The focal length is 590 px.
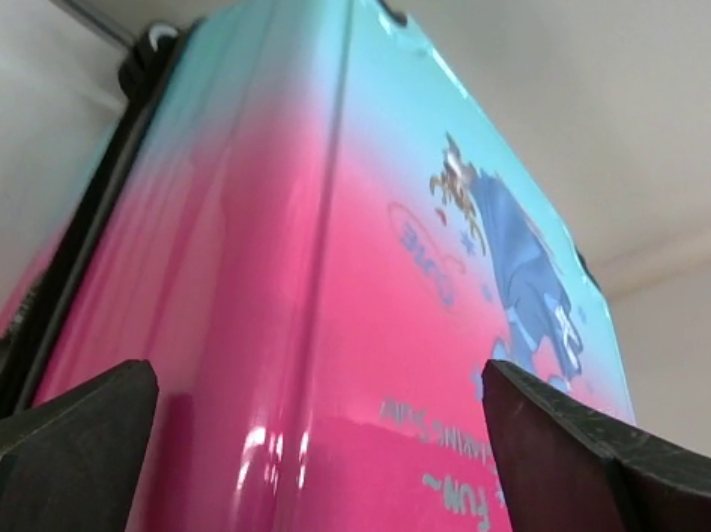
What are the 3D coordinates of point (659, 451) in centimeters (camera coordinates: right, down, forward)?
(4.5, 2.7, 8.6)

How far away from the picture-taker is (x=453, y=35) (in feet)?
1.807

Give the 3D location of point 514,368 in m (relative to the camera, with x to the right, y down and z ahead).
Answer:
(0.036, 0.023, 0.133)

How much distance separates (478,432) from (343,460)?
8.6 cm

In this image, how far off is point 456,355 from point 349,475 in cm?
9.2

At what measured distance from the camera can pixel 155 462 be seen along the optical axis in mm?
146

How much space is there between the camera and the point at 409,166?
27.7 centimetres

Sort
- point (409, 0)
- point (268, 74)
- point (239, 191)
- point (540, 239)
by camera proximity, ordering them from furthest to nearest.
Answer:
point (409, 0) > point (540, 239) > point (268, 74) > point (239, 191)

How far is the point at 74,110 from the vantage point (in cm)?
42.8

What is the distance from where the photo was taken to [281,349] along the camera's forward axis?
0.529 feet

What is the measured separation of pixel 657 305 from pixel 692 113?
0.353 metres

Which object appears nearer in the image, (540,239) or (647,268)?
(540,239)

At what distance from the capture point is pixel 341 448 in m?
0.163

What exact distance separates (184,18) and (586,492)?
1.746ft

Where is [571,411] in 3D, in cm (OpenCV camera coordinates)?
(3.9, 2.6, 10.4)

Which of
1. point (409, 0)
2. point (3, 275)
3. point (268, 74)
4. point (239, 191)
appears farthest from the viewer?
point (409, 0)

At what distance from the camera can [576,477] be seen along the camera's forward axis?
89 mm

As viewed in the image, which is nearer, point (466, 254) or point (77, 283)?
point (77, 283)

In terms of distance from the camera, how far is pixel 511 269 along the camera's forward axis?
0.337 metres

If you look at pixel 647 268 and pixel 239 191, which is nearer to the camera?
pixel 239 191

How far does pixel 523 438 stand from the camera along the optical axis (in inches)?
4.54

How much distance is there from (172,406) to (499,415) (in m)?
0.085

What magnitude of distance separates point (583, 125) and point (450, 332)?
1.643ft
